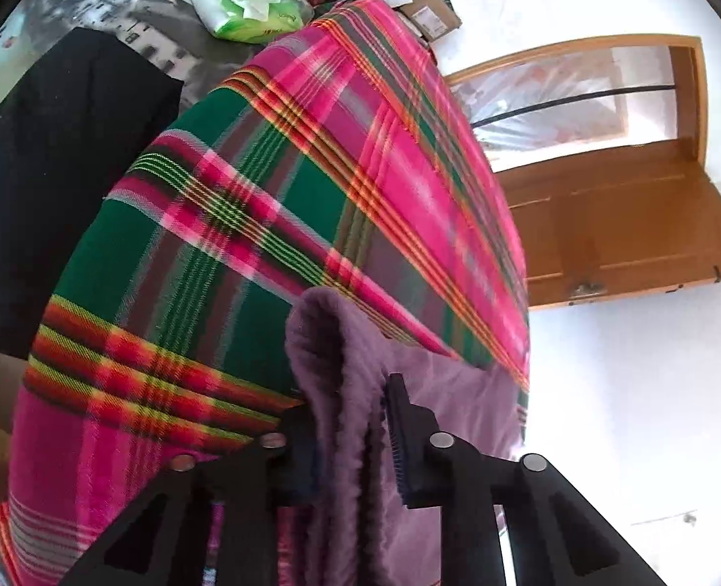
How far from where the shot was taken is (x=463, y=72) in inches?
41.07

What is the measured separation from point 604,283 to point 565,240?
318 mm

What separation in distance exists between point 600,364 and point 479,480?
1.51 meters

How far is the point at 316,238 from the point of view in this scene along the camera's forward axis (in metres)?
0.15

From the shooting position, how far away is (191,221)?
0.10 m

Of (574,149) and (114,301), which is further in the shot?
(574,149)

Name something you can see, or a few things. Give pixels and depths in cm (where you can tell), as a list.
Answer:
- black cloth [59,170]
- wooden door [611,211]: 111.1 cm

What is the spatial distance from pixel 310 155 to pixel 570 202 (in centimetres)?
168.5

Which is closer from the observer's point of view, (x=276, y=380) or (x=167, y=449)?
(x=167, y=449)

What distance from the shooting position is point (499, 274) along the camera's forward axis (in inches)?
18.15

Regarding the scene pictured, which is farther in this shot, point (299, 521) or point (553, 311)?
point (553, 311)

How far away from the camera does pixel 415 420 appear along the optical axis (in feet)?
0.29

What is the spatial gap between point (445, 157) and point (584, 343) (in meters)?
1.35

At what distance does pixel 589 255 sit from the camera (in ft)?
3.63

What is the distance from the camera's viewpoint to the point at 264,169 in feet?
0.42

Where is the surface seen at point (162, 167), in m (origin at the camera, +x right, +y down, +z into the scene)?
(-0.073, -0.047, 0.088)

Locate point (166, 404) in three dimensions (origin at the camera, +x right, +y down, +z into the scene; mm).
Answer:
(-65, 36, 81)

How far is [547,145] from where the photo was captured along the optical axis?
4.894ft
